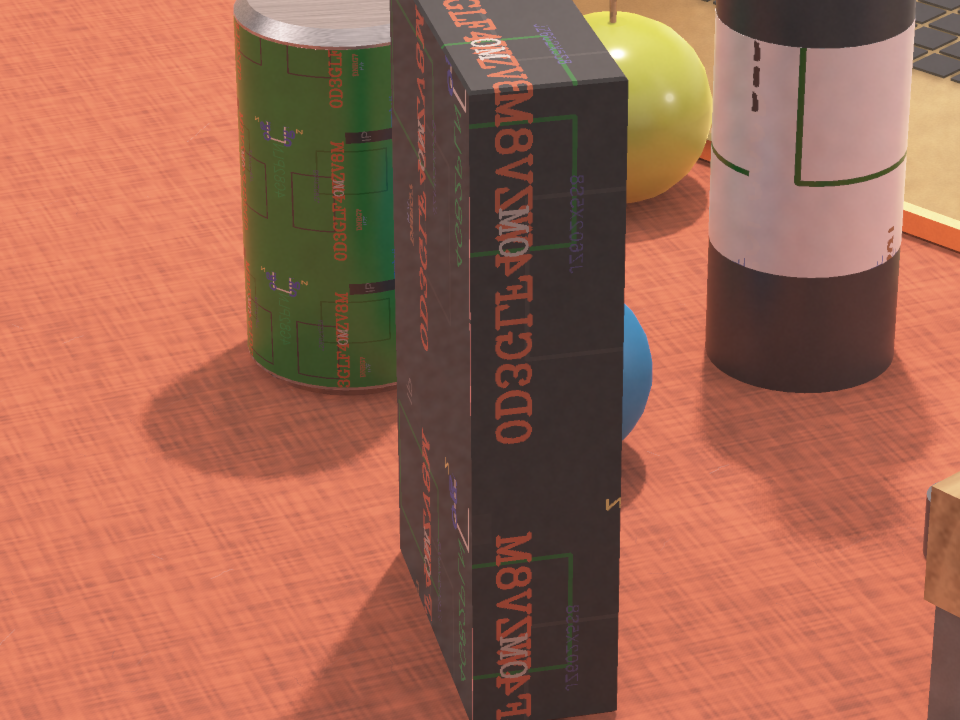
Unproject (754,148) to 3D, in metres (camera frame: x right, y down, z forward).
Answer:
(0.083, -0.064, 0.956)

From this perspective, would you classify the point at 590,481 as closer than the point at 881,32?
Yes

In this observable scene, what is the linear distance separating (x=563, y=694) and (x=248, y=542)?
0.126 m

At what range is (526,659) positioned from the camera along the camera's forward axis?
2.683ft

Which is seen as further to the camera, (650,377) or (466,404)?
(650,377)

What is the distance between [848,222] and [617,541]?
0.193 meters

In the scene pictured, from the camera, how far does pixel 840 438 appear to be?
37.86 inches

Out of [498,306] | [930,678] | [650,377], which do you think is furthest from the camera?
[650,377]

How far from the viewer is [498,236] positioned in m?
0.760

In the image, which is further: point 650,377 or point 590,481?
point 650,377

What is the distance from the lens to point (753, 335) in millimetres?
984

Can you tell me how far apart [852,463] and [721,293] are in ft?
0.246

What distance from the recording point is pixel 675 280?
1.057 meters

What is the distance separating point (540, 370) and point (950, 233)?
1.078 feet

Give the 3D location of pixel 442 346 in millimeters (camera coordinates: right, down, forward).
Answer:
(-10, -3, 807)

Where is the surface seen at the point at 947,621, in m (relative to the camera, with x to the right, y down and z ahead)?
(0.119, 0.067, 0.812)

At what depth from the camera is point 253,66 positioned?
0.945 m

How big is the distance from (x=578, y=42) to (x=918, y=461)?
236mm

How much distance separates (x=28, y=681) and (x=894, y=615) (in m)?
0.236

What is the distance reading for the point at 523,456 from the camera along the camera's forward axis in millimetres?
790

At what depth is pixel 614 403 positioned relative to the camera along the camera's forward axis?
31.04 inches

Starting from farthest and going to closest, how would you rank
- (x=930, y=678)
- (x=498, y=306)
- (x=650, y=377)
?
(x=650, y=377) → (x=930, y=678) → (x=498, y=306)

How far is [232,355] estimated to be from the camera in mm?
1011
